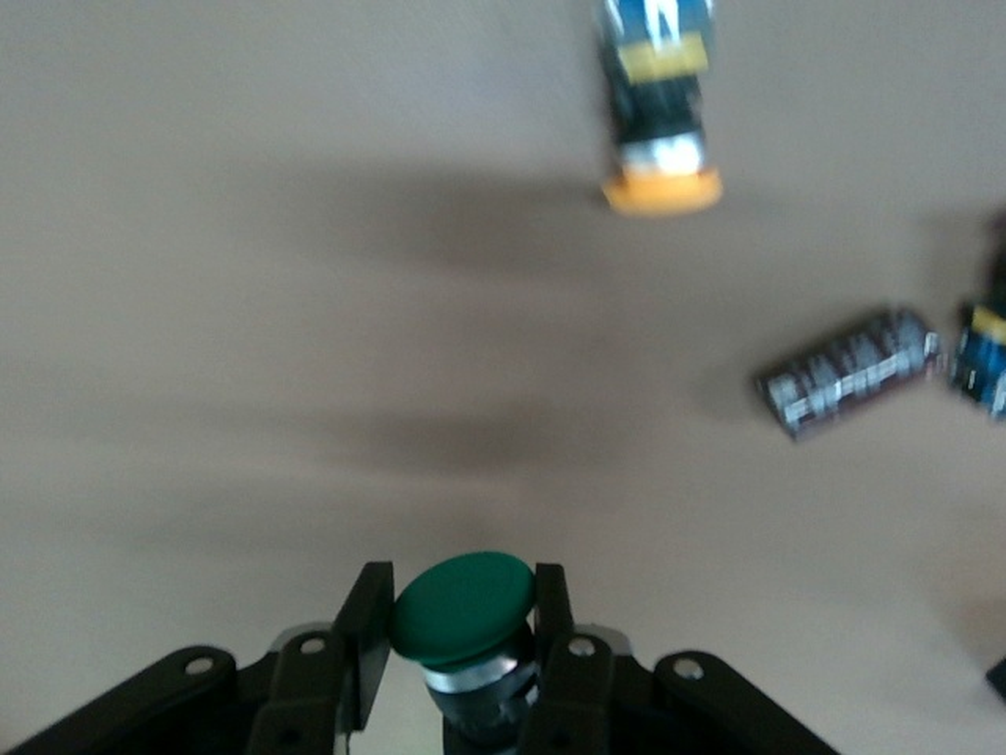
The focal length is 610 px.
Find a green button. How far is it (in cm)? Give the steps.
Pixel: (462, 606)
Edge pixels: (400, 653), (524, 563)
Apparent size = sqrt((524 - 400)^2 + (653 - 563)^2) = 153 px
Physical size ≈ 3.6 cm
Distance from the camera = focal length * physical size / apparent size = 610 * 3.6 / 153 = 14.4 cm
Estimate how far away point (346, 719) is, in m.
0.114
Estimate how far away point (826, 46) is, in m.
0.204
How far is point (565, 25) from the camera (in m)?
0.201
